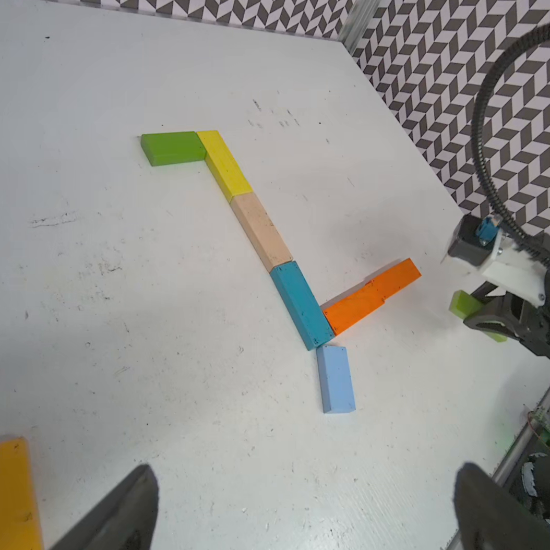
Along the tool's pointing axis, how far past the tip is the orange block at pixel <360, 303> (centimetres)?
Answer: roughly 28.9 centimetres
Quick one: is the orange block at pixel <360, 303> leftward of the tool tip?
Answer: nope
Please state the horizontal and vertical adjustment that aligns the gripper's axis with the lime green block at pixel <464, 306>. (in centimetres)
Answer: 19.1 centimetres to the right, then 11.5 centimetres down
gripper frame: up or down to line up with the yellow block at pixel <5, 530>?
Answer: down
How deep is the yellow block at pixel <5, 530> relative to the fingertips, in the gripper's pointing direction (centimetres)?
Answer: roughly 5.5 centimetres
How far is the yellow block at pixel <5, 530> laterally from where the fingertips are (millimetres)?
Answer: 164 millimetres to the left
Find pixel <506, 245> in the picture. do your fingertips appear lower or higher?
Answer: lower
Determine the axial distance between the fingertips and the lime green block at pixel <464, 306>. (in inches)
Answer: roughly 10.4 inches
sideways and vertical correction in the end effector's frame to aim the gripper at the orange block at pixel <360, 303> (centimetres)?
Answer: 8.4 centimetres to the right, then 12.8 centimetres down
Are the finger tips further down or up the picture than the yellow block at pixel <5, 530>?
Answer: up
